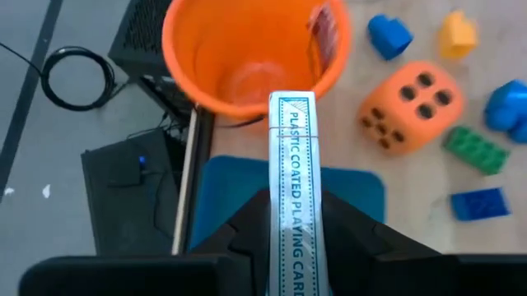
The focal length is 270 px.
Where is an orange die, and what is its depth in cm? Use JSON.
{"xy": [414, 105], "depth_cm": 26.9}
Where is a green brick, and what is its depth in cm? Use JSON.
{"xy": [480, 152], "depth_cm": 31.6}
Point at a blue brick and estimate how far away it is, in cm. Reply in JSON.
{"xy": [478, 205], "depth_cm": 30.0}
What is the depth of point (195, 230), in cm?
26.1
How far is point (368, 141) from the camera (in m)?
0.343
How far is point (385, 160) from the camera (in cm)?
33.6
